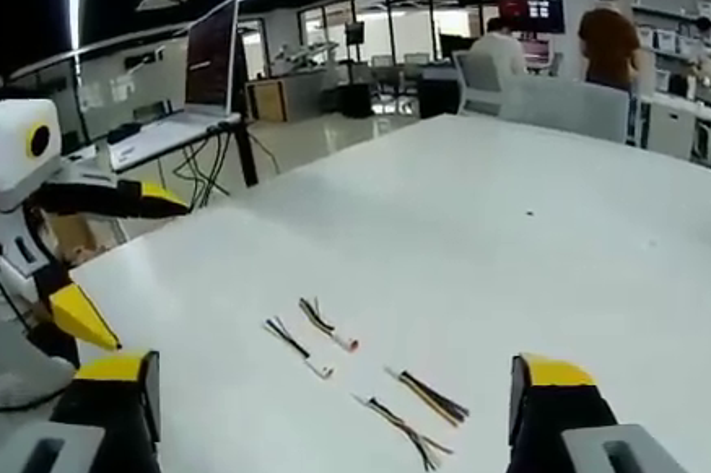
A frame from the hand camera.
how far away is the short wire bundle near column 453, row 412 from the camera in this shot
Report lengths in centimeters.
Close to 21.6 cm.
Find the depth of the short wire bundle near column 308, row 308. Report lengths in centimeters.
Depth: 35.5 cm.
